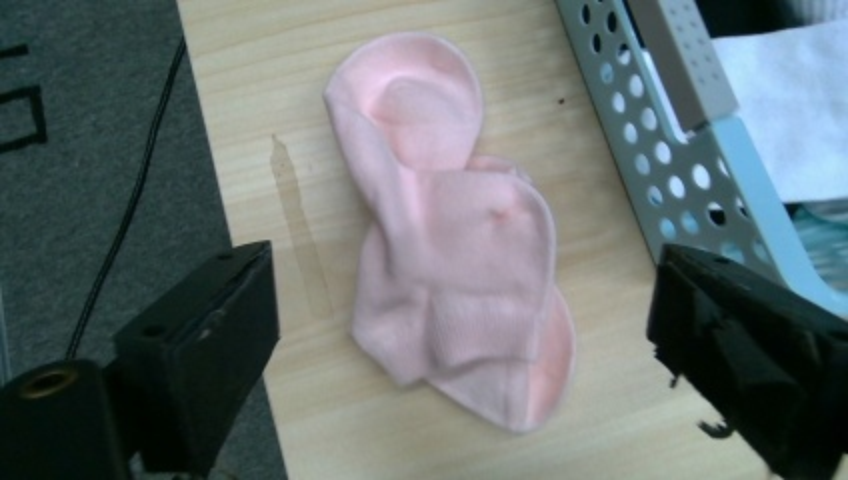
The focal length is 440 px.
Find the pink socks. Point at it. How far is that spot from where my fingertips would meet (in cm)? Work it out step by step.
Where the fingertips would meet: at (461, 269), depth ≈ 11.4 cm
Pink socks: at (455, 241), depth ≈ 18.9 cm
Forward = object depth - fingertip depth = 18.9 - 11.4 = 7.5 cm
Right of the fingertips ≈ 0.4 cm
Down from the fingertips ≈ -0.7 cm
Total distance = √(forward² + right² + down²) = √(7.5² + 0.4² + (-0.7)²) = 7.5 cm
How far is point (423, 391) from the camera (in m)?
0.197
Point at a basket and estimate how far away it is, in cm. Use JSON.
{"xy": [649, 151], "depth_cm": 18.4}
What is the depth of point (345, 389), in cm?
19.5
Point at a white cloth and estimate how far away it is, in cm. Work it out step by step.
Pixel: (791, 111)
Edge pixels: (780, 30), (810, 199)
Size in the image = √((810 - 780)² + (199 - 30)²) = 172 px
Real size ≈ 8.0 cm
Depth = focal length · real size / size in the image = 440 · 8.0 / 172 = 20.5 cm
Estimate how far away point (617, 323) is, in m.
0.205
